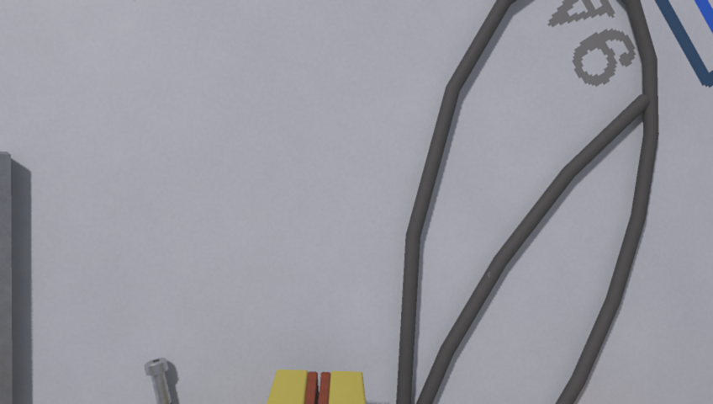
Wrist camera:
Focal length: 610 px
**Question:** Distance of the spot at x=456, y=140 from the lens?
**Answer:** approximately 13.9 cm

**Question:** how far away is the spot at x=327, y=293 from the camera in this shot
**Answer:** approximately 13.5 cm

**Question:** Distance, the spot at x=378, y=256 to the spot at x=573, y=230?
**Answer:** approximately 4.7 cm

